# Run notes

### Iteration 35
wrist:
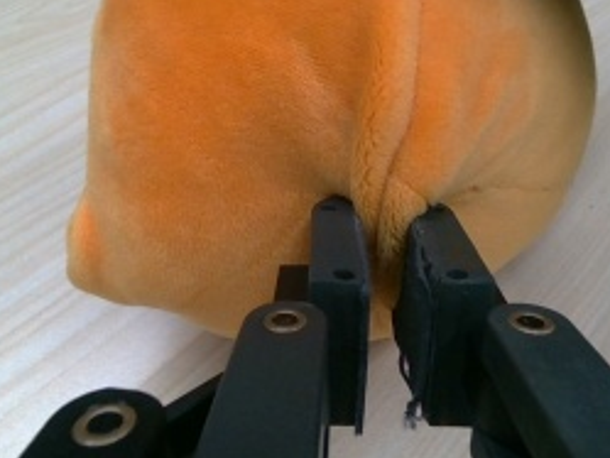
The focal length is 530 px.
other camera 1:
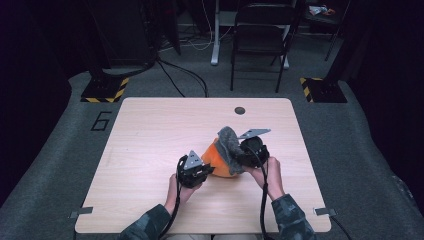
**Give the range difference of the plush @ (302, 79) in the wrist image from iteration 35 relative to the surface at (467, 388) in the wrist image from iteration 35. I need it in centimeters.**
3.1

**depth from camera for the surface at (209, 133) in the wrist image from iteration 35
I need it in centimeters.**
10.2


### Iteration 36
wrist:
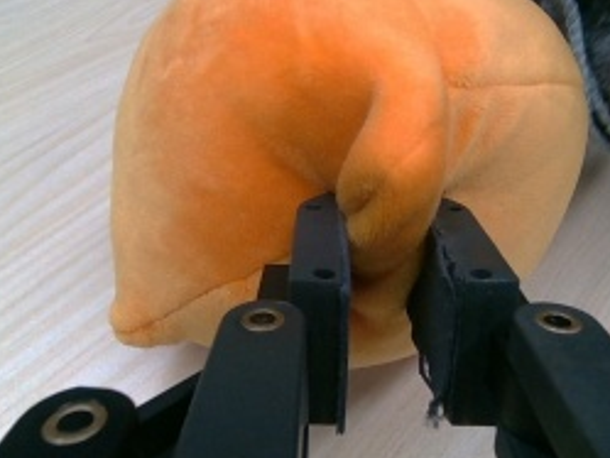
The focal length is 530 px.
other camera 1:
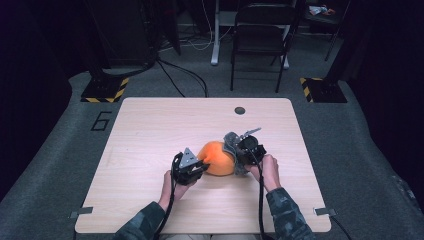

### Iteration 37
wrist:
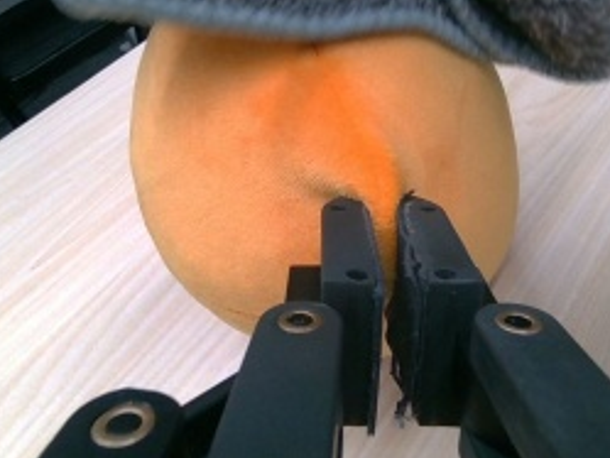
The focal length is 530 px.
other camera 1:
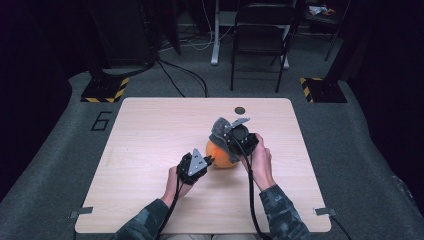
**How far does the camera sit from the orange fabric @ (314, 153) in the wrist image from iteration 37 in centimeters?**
9.8

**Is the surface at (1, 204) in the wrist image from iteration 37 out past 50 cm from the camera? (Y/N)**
N.

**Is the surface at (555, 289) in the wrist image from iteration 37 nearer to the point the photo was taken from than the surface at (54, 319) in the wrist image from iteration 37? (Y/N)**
Y.

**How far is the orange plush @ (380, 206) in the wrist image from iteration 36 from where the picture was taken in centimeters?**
8.7

